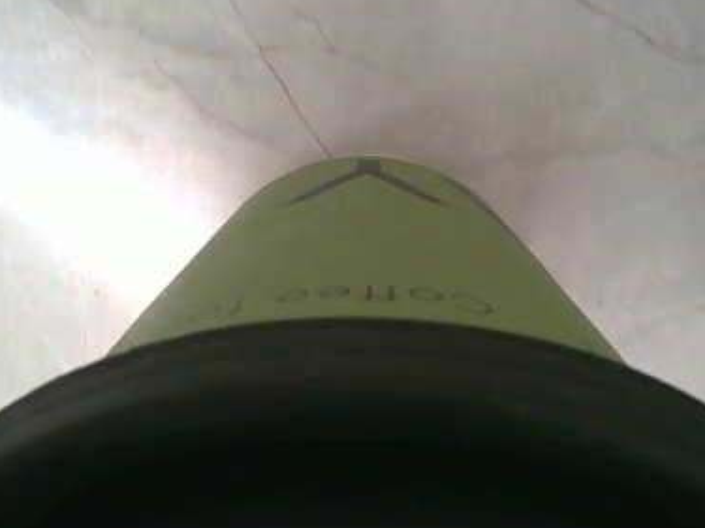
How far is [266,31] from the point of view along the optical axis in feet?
0.489

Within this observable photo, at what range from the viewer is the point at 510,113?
0.508 feet

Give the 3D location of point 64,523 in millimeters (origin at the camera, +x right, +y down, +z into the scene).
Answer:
(-20, 18, 51)

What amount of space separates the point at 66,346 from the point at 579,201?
4.91 inches

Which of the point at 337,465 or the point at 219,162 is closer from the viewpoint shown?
the point at 337,465

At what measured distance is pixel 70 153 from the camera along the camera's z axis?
0.522ft

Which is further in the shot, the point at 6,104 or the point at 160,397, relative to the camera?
the point at 6,104

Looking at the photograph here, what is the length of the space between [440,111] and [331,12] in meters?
0.029

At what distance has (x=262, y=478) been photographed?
4.7cm

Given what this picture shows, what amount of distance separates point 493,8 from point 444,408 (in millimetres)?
122

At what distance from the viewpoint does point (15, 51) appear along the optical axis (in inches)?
5.95

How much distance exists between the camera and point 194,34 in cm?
15.0

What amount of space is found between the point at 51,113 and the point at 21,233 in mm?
29

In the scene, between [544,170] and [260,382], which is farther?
[544,170]

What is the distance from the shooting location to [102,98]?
15.5 cm

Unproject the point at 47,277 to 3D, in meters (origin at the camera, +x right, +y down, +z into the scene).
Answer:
(-0.071, 0.003, 0.171)

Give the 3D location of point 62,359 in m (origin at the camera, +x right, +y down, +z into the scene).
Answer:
(-0.071, 0.024, 0.179)

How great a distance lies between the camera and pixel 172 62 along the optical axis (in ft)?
0.498

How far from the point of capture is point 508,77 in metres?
0.152

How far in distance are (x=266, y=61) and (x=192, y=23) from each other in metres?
0.016

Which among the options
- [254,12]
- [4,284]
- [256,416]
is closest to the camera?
[256,416]

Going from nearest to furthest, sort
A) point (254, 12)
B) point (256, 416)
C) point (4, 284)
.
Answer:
point (256, 416)
point (254, 12)
point (4, 284)

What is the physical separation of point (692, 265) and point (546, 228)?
0.035 metres
